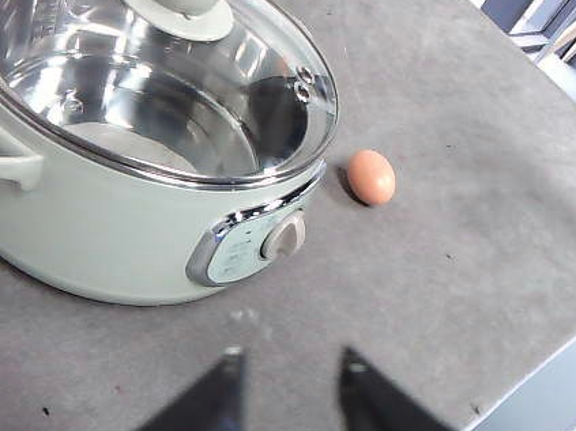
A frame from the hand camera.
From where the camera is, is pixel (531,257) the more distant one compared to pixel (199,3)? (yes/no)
yes
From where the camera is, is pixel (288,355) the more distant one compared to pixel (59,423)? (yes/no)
yes
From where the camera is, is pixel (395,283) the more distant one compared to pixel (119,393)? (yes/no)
yes
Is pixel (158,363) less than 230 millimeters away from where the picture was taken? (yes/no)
no
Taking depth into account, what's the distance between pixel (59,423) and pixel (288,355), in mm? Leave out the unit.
160
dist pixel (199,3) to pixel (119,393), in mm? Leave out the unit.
237
